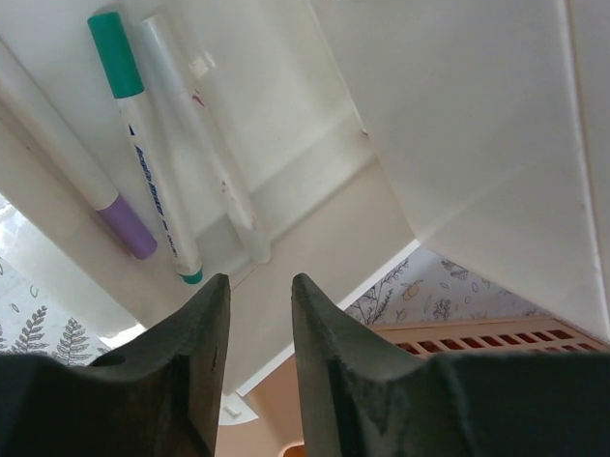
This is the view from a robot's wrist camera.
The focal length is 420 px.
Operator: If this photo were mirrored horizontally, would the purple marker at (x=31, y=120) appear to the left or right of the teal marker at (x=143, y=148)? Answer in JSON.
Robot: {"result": "right"}
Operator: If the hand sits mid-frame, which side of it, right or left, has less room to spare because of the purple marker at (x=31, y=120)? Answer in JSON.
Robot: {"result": "left"}
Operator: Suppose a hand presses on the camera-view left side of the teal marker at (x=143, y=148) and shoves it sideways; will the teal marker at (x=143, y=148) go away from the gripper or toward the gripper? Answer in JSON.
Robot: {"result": "toward the gripper"}
